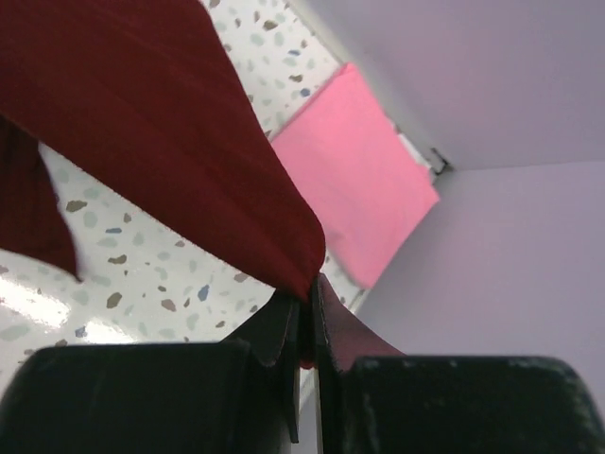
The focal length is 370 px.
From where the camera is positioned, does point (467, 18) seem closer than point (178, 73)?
No

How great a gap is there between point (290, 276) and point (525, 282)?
43.4 cm

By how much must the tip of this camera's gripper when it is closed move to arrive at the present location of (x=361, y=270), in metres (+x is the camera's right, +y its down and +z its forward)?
(0.078, 0.037, 0.404)

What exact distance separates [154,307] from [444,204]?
1.618 ft

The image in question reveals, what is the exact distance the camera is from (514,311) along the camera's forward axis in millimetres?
451

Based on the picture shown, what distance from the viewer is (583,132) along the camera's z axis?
1.495 feet

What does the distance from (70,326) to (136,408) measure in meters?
0.464

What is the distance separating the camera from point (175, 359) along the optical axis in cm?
3.3

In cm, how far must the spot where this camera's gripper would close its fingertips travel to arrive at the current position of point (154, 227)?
34.7

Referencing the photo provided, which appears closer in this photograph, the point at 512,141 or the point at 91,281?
the point at 91,281

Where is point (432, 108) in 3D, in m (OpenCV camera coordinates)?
(0.191, -0.194, 0.577)

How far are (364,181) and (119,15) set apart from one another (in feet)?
1.337

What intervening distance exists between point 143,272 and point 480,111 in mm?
499

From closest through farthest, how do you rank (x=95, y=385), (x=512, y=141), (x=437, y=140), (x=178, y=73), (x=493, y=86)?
(x=95, y=385) → (x=178, y=73) → (x=493, y=86) → (x=512, y=141) → (x=437, y=140)

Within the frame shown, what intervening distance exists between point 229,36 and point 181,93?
333 mm

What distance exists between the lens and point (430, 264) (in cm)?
59.5

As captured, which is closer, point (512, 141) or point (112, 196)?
point (112, 196)

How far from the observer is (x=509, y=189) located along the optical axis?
56.7 centimetres

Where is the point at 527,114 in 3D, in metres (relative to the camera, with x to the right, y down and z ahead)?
(0.284, -0.154, 0.482)

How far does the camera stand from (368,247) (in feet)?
1.822

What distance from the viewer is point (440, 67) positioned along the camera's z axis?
49.6 centimetres

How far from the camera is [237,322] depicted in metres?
0.503

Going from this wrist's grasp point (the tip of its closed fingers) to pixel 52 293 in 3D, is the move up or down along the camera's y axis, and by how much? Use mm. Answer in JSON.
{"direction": "down", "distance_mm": 48}

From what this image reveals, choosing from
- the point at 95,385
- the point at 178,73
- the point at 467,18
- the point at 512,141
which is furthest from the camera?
the point at 512,141

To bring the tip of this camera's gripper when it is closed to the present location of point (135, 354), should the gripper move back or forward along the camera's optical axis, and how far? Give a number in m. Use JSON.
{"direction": "back", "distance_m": 0.116}

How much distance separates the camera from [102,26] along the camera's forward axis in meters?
0.179

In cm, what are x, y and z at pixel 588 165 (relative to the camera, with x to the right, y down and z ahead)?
(37.1, -8.9, 49.0)
